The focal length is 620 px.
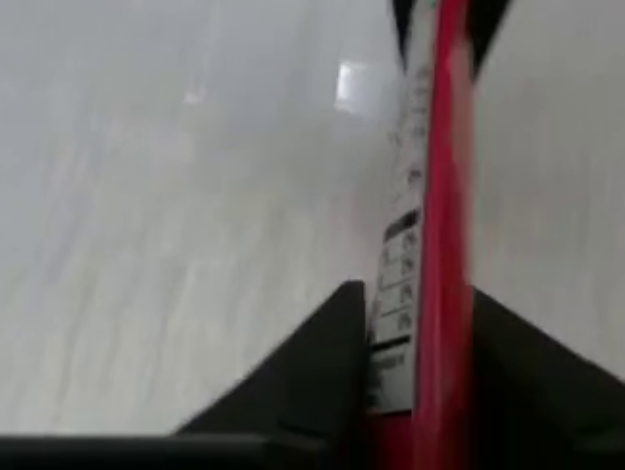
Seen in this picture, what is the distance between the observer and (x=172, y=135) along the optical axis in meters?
0.230

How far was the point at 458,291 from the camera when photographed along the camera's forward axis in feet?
0.278

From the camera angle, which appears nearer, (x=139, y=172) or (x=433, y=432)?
(x=433, y=432)

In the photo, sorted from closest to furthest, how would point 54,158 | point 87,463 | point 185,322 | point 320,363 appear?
1. point 87,463
2. point 320,363
3. point 185,322
4. point 54,158

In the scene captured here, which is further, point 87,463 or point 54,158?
point 54,158

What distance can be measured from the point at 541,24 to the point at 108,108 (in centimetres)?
16.6

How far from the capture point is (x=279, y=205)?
21.8 cm

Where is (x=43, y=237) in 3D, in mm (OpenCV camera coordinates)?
(-93, 1, 224)

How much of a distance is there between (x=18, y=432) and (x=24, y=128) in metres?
0.109

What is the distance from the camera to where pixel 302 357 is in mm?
75

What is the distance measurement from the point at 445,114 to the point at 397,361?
4.1 cm

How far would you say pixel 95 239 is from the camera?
22.2 cm

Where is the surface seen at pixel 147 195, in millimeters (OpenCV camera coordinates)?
(-58, -14, 224)

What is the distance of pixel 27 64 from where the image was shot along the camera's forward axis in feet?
0.810

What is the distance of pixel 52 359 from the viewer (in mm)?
210

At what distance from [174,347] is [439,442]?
0.479ft

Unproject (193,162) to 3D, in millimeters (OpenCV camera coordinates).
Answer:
(-42, -26, 226)

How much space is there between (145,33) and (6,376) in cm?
13.4

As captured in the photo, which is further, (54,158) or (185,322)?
(54,158)

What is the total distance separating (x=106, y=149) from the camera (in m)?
0.232

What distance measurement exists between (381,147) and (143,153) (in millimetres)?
86

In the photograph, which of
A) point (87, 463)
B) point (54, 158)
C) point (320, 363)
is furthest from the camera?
point (54, 158)

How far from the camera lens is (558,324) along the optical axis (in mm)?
194
